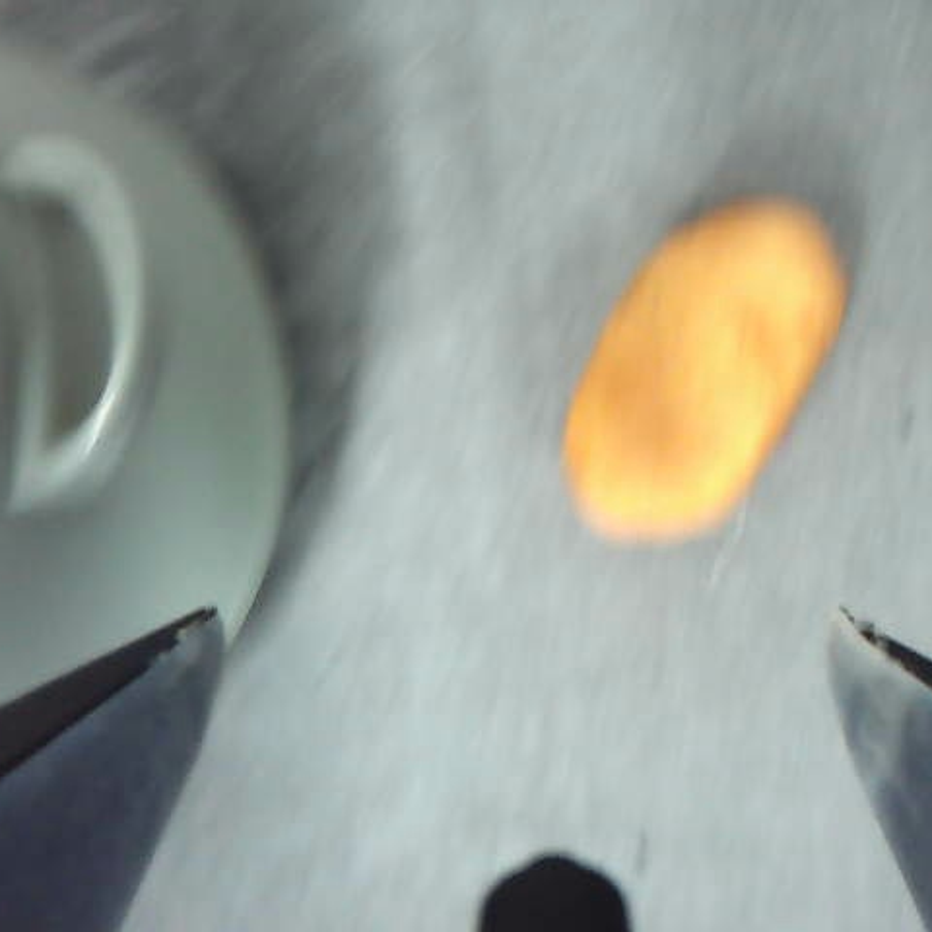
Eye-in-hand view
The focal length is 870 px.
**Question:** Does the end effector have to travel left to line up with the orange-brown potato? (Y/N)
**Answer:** N

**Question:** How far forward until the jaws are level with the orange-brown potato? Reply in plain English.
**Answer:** Around 94 millimeters to go.

